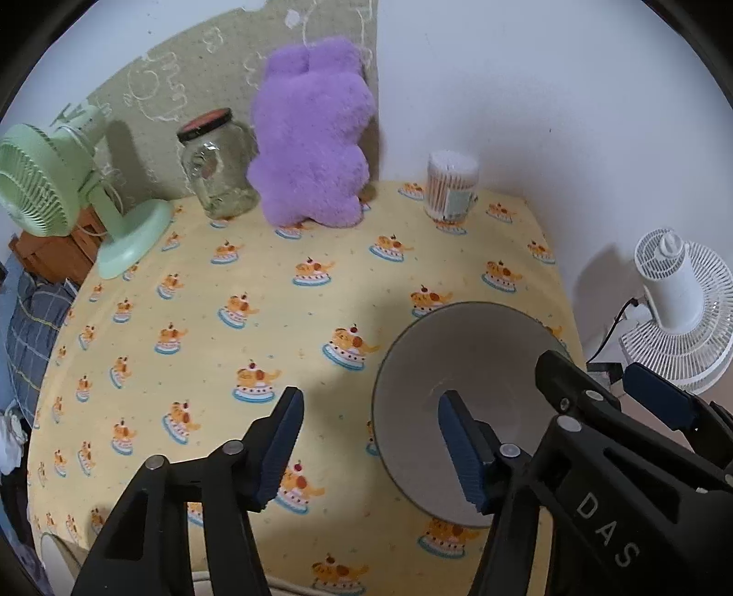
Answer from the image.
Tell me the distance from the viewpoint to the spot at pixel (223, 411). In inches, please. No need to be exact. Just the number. 8
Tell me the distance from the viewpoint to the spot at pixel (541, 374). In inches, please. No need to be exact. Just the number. 4
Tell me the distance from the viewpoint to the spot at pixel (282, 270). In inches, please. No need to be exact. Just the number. 11
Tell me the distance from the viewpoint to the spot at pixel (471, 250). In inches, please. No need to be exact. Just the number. 11
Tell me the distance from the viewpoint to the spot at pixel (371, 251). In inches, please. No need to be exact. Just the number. 11
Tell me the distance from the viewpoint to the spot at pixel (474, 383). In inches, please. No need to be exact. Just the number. 7
